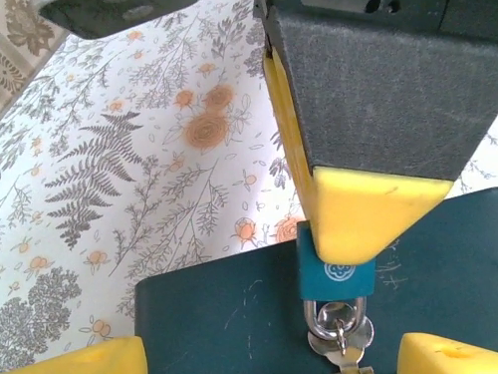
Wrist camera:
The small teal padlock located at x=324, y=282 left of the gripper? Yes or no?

no

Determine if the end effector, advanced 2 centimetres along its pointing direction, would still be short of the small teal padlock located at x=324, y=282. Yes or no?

yes

